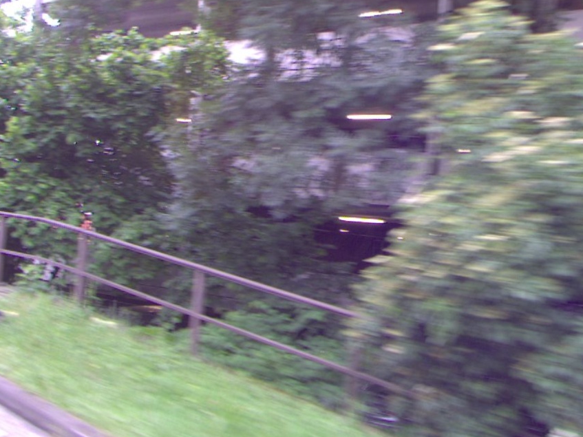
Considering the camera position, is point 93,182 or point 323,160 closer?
point 323,160

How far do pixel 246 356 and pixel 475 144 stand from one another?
473 cm

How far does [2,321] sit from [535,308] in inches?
232

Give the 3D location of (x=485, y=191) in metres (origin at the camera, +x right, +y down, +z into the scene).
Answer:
(1.56, -0.22, 5.32)

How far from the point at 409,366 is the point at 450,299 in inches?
34.3

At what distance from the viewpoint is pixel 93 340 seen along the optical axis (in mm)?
7728

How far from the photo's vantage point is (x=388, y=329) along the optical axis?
600cm

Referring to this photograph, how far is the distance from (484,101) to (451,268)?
189cm

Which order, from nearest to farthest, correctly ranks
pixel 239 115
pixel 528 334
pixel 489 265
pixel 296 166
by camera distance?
1. pixel 489 265
2. pixel 528 334
3. pixel 296 166
4. pixel 239 115

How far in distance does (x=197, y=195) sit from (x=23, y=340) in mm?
3603

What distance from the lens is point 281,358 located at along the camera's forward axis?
8439 millimetres

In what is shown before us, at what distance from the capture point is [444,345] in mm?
5338

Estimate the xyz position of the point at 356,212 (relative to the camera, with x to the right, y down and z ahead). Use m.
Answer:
(0.79, -0.07, 8.19)

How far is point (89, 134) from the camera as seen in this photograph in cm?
1303

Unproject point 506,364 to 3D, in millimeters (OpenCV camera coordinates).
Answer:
(1634, 1071, 4945)

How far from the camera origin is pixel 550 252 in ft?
14.9

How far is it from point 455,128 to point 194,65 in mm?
10863

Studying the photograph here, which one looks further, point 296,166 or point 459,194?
point 296,166

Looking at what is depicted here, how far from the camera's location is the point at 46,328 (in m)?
7.90

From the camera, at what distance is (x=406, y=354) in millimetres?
5533

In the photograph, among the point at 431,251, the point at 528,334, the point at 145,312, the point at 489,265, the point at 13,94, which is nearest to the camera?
the point at 489,265

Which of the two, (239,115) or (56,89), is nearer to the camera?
(239,115)

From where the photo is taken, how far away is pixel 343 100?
8288mm
